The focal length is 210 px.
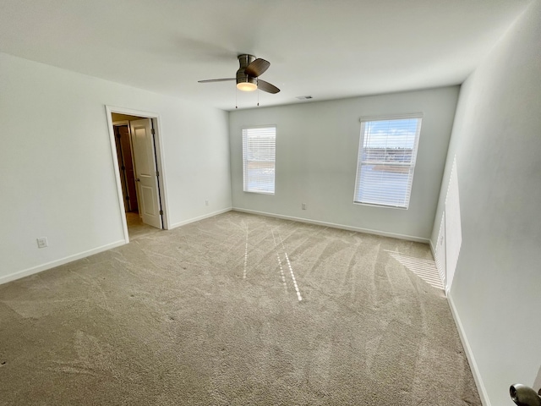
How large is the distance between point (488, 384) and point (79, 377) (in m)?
2.61

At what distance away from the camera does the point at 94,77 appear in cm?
295

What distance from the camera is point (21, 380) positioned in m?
1.42

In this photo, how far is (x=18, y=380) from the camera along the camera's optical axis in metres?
1.41

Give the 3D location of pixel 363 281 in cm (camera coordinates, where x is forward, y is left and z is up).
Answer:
(257, -112, -94)

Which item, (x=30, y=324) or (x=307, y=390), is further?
(x=30, y=324)

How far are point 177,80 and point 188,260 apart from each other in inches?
101

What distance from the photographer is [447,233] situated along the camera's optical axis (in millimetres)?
2605

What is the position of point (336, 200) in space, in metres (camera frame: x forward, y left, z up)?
(4.29, -1.31, 0.04)

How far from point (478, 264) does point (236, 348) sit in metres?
1.98

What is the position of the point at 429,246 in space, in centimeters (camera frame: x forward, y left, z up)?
(349, -260, -71)

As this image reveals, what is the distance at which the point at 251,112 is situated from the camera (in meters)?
4.94

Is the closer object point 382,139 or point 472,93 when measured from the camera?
point 472,93

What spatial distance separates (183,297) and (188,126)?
3390 millimetres

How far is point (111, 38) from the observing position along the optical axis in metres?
1.92

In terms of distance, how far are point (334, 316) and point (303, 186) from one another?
9.68 ft

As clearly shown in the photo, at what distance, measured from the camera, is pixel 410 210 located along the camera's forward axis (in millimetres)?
3664

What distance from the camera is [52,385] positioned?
1389 mm

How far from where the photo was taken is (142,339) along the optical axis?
5.72 feet

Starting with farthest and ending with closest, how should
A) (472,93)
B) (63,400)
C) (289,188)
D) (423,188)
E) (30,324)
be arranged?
(289,188), (423,188), (472,93), (30,324), (63,400)

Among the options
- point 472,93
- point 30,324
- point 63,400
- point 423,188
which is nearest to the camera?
point 63,400

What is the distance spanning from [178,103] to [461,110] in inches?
177
